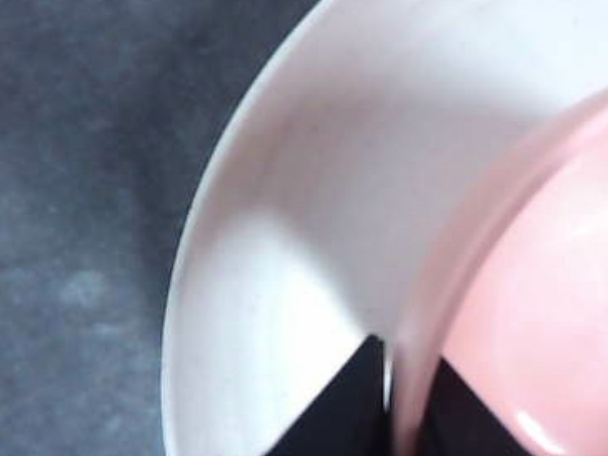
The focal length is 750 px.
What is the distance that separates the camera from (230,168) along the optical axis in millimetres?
146

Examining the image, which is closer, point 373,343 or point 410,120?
point 373,343

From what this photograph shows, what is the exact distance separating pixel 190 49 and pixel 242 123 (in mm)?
29

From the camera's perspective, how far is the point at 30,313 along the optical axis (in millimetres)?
170

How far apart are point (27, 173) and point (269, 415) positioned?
71mm

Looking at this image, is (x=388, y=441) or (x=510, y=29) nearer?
(x=388, y=441)

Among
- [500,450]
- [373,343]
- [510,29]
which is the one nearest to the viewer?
[500,450]

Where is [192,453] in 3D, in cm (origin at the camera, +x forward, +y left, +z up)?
(15.4, 2.1, -4.4)

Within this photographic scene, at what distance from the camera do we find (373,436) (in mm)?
99

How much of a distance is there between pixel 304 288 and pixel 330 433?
0.07 metres

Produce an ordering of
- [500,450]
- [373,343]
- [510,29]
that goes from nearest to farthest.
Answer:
[500,450] → [373,343] → [510,29]

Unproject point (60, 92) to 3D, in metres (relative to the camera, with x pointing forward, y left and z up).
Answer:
(0.163, 0.050, 0.028)

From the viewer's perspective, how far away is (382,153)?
16.3cm

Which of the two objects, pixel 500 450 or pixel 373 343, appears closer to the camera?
pixel 500 450

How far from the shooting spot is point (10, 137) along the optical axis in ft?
0.54

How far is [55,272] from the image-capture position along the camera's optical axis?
16.9 cm

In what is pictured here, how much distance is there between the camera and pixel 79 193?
0.17 m

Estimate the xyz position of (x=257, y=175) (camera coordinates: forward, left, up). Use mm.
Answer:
(149, 9, 10)

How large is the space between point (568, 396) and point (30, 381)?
116mm

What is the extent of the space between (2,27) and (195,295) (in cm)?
6.8

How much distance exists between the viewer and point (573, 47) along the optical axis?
156mm

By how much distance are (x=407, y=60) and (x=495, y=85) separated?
0.068ft

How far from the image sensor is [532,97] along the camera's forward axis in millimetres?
159
